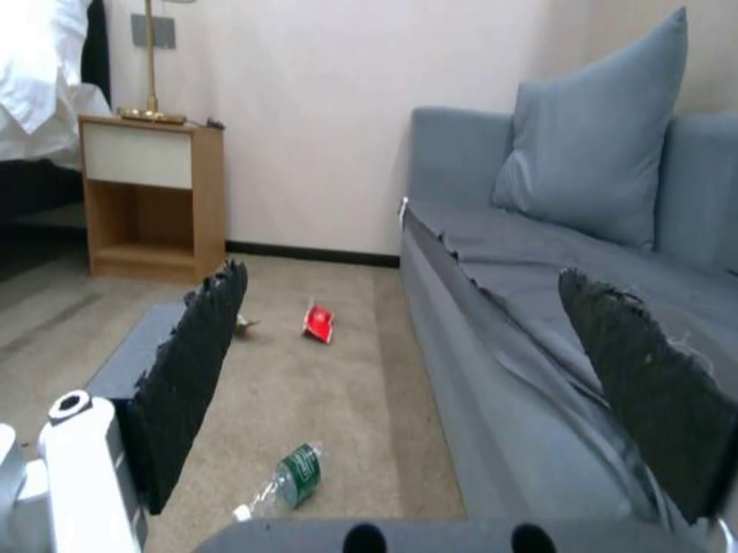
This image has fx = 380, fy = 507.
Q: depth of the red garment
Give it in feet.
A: not visible
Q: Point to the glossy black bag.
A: not found
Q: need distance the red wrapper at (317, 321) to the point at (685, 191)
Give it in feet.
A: about 3.5 feet
